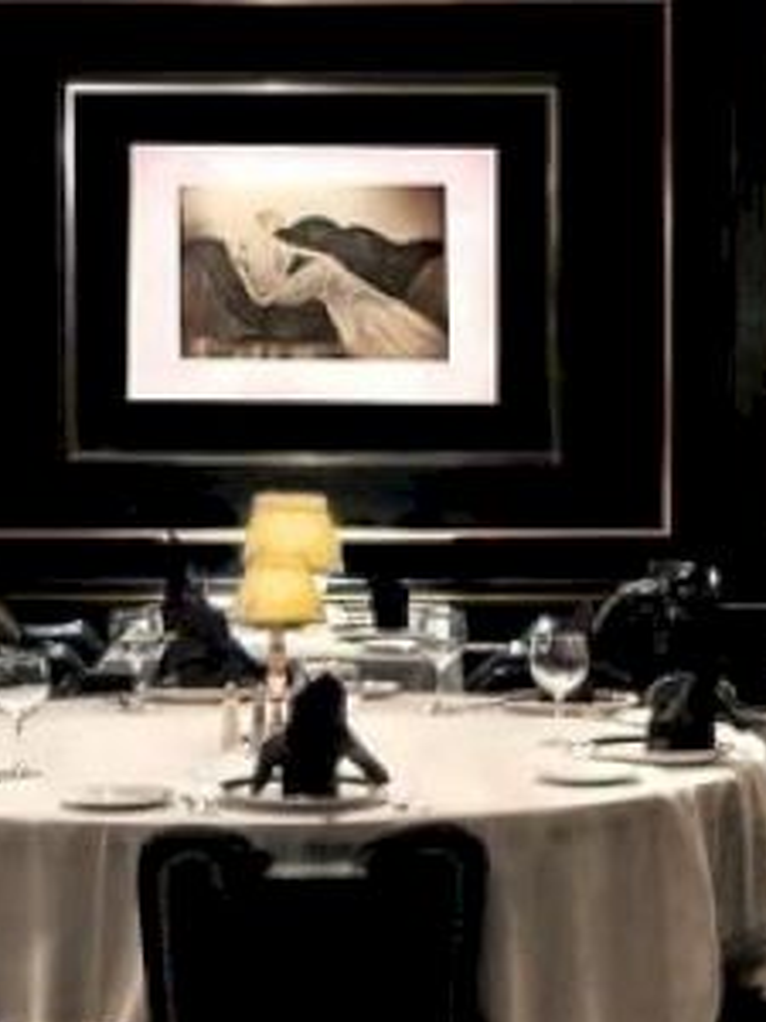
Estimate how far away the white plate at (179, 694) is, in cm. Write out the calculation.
Edges: (144, 695), (222, 697)
Physical size ~ 16.8 cm
Size in the image = sqrt((222 - 144)**2 + (697 - 695)**2) = 78 px
Focal length ~ 2980 px
Depth = focal length * physical size / size in the image = 2980 * 16.8 / 78 = 641.8 cm
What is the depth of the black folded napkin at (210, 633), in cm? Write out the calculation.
Edges: (185, 567), (185, 686)
Physical size ~ 26.5 cm
Size in the image = 686 - 567 = 119 px
Depth = focal length * physical size / size in the image = 2980 * 26.5 / 119 = 663.6 cm
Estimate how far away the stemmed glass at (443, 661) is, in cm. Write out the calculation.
Edges: (438, 600), (437, 712)
Physical size ~ 29.7 cm
Size in the image = sqrt((438 - 437)**2 + (712 - 600)**2) = 112 px
Depth = focal length * physical size / size in the image = 2980 * 29.7 / 112 = 790.2 cm
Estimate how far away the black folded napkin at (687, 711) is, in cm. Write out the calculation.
Edges: (682, 670), (682, 752)
Physical size ~ 14.3 cm
Size in the image = 752 - 670 = 82 px
Depth = focal length * physical size / size in the image = 2980 * 14.3 / 82 = 519.7 cm
